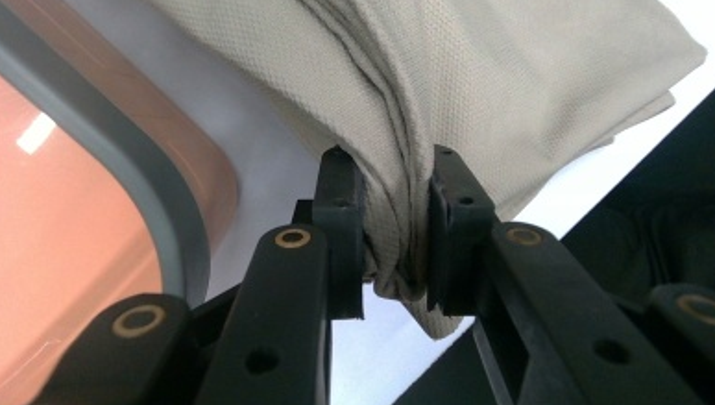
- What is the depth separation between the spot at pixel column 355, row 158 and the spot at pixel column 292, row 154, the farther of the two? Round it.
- About 7 cm
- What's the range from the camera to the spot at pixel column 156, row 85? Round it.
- About 16 cm
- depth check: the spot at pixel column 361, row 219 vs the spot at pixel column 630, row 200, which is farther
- The spot at pixel column 630, row 200
